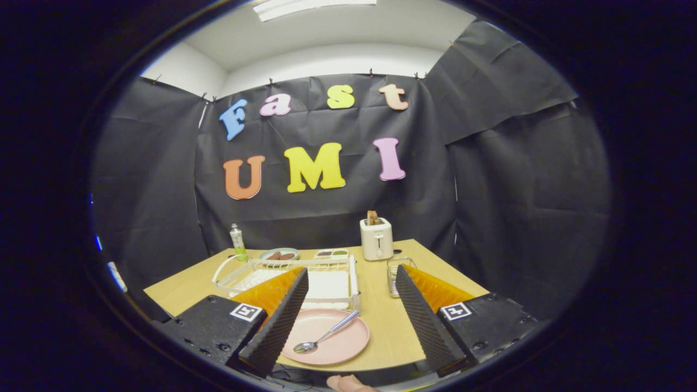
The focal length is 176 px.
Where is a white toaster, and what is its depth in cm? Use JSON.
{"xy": [377, 238], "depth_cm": 64.1}
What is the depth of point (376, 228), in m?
0.648
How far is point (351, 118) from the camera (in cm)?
99.5
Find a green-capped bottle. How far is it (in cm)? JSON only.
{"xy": [238, 242], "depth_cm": 67.5}
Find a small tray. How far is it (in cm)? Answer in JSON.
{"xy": [331, 253], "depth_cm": 76.2}
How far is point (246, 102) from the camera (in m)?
0.900
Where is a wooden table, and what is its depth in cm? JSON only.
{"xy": [389, 321], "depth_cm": 28.3}
